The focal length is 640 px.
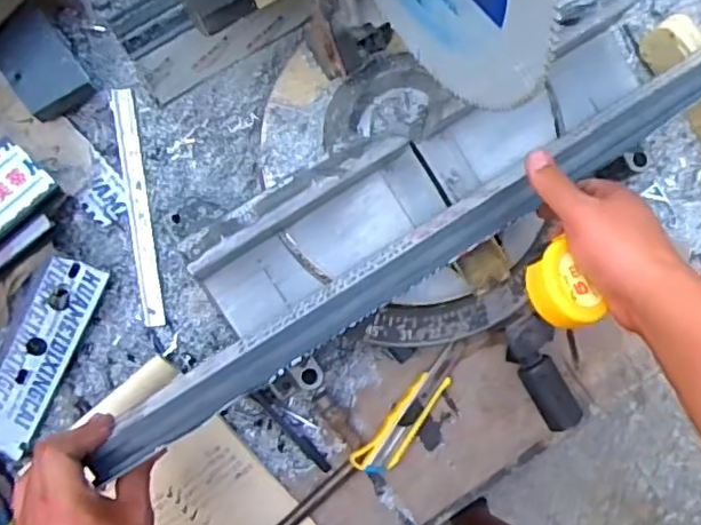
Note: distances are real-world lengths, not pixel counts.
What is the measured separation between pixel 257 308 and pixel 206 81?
238 millimetres

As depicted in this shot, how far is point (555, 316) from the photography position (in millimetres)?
472

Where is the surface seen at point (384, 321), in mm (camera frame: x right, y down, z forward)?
(36, 61, 630)

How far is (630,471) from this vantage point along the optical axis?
141.1 cm

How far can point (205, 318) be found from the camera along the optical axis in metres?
0.676

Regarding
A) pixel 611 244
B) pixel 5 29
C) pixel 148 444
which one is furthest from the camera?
pixel 5 29

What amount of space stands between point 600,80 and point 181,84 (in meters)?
0.418

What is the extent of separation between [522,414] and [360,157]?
13.45 inches

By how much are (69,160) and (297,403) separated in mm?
334

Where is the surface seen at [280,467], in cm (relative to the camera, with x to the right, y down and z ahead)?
(-7.2, 21.9, 66.5)

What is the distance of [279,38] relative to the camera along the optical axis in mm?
686

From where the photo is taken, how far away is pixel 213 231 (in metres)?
0.586

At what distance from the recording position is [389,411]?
2.182ft

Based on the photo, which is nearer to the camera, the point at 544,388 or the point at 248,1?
the point at 248,1

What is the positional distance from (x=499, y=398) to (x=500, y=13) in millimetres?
439

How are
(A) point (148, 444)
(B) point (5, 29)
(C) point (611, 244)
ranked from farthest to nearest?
(B) point (5, 29) > (A) point (148, 444) > (C) point (611, 244)

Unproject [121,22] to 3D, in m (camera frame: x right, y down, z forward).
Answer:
(-0.216, -0.225, 0.648)

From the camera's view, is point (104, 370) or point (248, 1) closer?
point (248, 1)

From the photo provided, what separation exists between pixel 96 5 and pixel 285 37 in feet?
0.613

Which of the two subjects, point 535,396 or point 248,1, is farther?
point 535,396

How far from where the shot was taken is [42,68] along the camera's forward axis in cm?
62.7

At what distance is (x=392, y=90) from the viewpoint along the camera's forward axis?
2.063 feet

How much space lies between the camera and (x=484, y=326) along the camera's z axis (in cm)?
64.6
